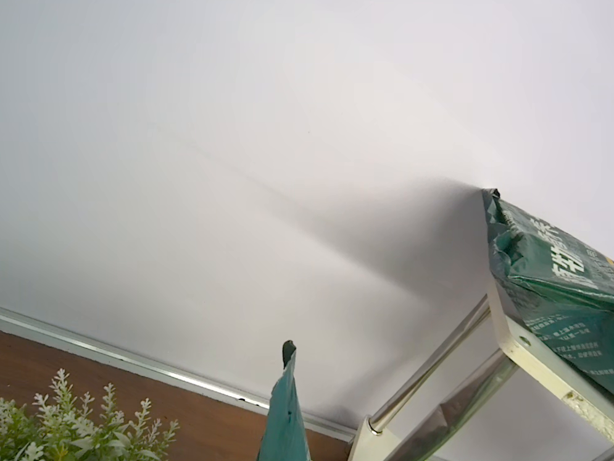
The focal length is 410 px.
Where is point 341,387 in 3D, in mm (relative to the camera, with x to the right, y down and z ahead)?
(54, 229, 622)

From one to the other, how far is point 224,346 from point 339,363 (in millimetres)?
168

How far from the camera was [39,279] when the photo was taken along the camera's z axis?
1.663ft

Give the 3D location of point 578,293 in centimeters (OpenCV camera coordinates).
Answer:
(21.9, 4.9, 32.7)

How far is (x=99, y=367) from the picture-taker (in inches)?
20.56

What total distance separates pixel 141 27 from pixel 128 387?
387mm

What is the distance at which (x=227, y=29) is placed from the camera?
415 millimetres

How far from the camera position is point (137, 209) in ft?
1.578

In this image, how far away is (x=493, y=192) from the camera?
44.7 cm

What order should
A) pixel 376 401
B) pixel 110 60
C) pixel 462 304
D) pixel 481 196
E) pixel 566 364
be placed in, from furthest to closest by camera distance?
pixel 376 401 > pixel 462 304 > pixel 481 196 > pixel 110 60 > pixel 566 364

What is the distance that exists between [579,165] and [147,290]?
1.797 ft

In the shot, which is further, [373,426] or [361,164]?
[373,426]

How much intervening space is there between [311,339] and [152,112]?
1.099 ft

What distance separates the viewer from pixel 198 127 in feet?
1.476

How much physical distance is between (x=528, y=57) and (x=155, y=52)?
0.374m

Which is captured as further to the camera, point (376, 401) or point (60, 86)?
point (376, 401)

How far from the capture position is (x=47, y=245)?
1.608ft

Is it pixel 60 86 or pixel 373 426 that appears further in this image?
pixel 373 426

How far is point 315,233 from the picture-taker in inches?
20.14

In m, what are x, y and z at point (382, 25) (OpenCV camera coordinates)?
(0.074, -0.182, 0.424)

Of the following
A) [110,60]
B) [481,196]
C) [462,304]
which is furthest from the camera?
[462,304]

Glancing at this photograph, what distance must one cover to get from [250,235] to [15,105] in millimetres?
260

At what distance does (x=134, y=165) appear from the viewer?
0.461 meters
